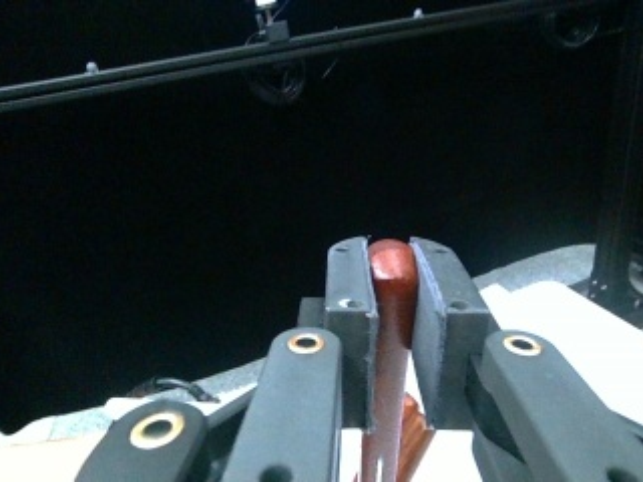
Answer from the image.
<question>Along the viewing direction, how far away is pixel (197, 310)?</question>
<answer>Approximately 42.2in.</answer>
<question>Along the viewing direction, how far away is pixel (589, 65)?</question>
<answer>Approximately 45.9in.</answer>
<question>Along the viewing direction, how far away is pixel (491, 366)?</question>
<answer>Approximately 2.7in.</answer>
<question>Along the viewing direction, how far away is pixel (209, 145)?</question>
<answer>Approximately 36.7in.</answer>
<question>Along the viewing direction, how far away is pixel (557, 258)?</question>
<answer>Approximately 56.6in.</answer>
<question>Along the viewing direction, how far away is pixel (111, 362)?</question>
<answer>Approximately 41.6in.</answer>
